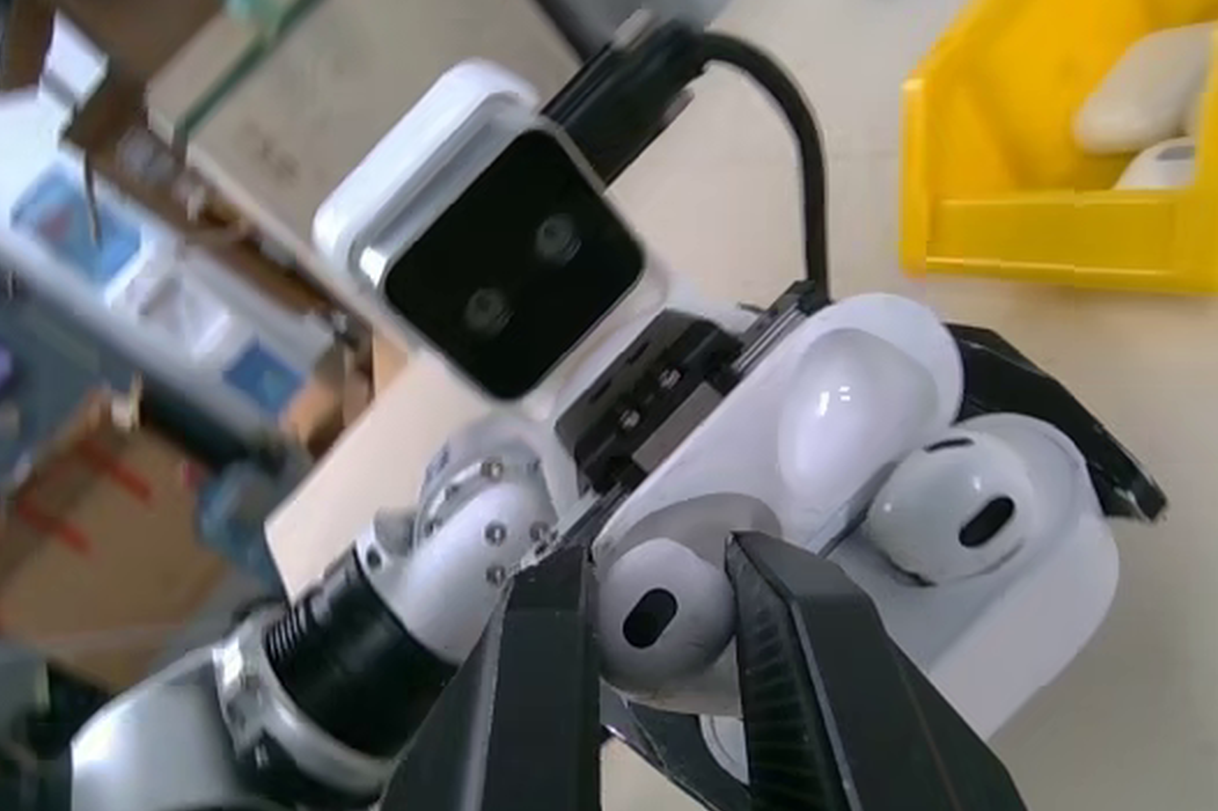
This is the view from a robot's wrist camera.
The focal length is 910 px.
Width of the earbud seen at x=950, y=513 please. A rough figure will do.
0.02 m.
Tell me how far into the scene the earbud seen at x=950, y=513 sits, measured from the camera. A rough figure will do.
0.12 m.
